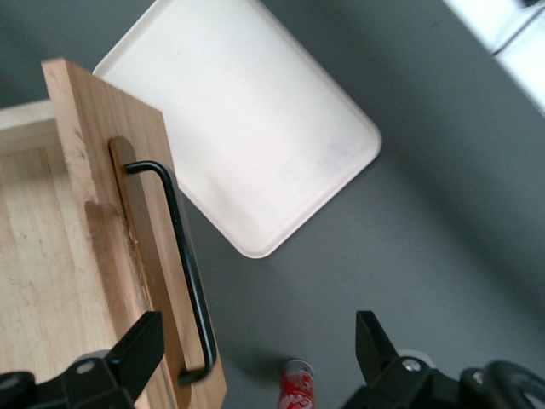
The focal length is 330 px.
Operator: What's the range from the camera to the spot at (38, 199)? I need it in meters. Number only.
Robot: 0.290
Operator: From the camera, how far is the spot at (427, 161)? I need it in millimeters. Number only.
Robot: 475
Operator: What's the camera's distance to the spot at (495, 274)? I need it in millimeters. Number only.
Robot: 485
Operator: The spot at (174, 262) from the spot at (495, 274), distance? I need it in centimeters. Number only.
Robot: 46.8
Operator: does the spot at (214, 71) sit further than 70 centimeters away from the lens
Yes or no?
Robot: no
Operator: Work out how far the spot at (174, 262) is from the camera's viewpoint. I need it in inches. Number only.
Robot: 10.5
